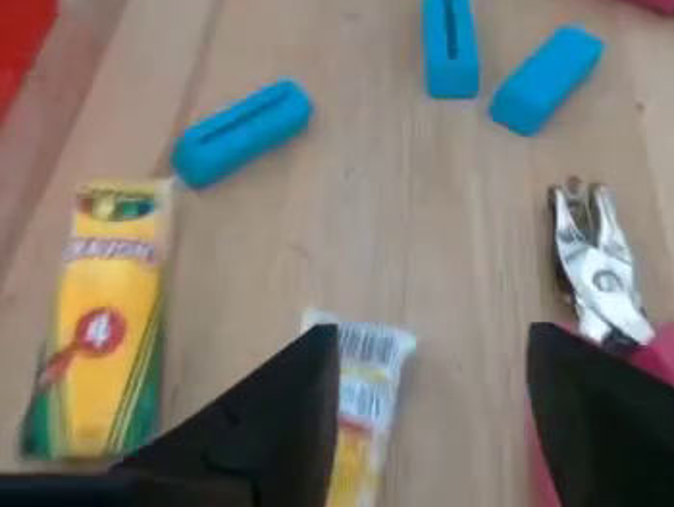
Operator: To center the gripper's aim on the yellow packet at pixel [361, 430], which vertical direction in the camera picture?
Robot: down
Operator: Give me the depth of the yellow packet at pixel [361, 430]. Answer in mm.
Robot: 170 millimeters
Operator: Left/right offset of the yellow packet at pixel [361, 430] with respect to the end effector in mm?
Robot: 14 millimeters left
